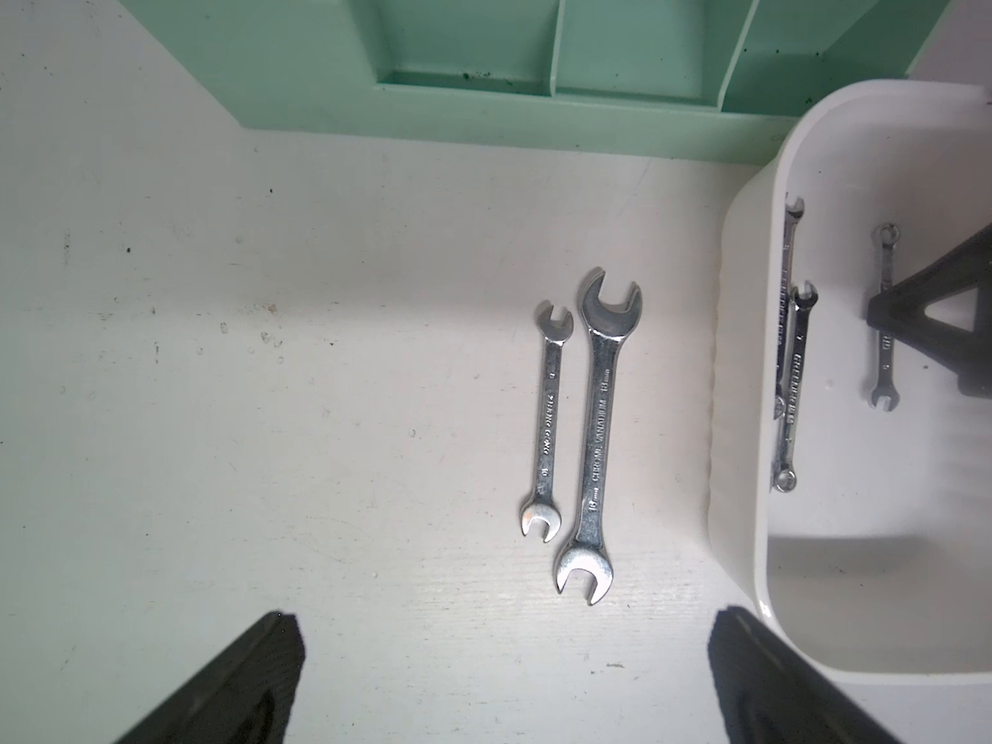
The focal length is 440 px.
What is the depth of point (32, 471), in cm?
23.1
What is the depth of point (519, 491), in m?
0.246
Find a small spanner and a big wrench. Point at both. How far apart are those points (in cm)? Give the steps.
Small spanner: pixel (889, 233), depth ~ 25.4 cm
Big wrench: pixel (785, 476), depth ~ 25.2 cm
Offset in the image plane ~ 14.6 cm
Depth offset = 25.4 - 25.2 = 0.2 cm
Total distance = sqrt(offset in the image plane**2 + depth offset**2) = sqrt(14.6**2 + 0.2**2) = 14.6 cm
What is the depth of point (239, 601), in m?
0.239
